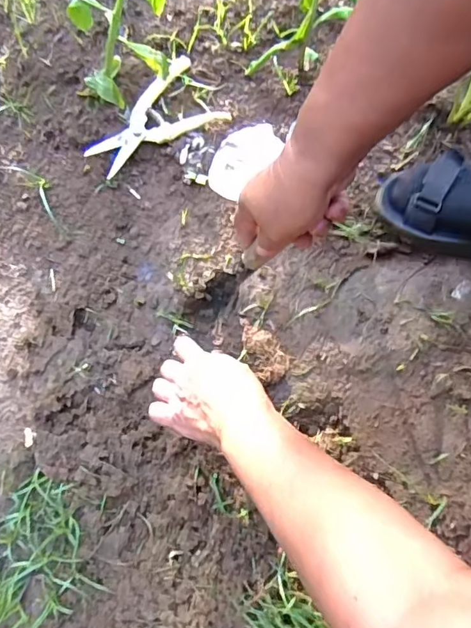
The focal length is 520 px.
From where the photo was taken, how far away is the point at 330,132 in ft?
1.024

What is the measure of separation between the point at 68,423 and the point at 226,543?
0.224 meters

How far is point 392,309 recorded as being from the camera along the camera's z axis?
0.632 m

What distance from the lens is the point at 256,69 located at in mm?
657

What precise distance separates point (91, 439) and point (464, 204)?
50.8 centimetres

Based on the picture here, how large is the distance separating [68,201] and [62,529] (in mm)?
392

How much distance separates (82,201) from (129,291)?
0.137 metres

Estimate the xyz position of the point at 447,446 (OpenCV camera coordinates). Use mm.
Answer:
(243, 151, 597)

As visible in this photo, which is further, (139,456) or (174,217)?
(174,217)

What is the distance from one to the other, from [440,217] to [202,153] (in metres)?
0.301

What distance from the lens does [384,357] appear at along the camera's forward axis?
0.618 m

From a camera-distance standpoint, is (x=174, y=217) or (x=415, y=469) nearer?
(x=415, y=469)

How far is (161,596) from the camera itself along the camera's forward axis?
546mm

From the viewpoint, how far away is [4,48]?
67.0 centimetres

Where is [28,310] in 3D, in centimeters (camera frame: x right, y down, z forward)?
(-25.4, -0.5, 63.8)

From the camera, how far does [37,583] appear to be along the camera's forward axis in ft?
1.840

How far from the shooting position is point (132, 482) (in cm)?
57.9

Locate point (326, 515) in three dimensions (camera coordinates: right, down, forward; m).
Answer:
(0.054, 0.118, 0.308)

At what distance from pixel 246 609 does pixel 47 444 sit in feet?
0.906

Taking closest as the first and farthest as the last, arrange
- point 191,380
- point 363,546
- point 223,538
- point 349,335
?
point 363,546 → point 191,380 → point 223,538 → point 349,335

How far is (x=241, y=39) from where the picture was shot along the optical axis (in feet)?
2.193

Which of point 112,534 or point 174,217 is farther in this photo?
point 174,217

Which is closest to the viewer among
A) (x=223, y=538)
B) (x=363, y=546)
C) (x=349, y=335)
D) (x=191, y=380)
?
(x=363, y=546)
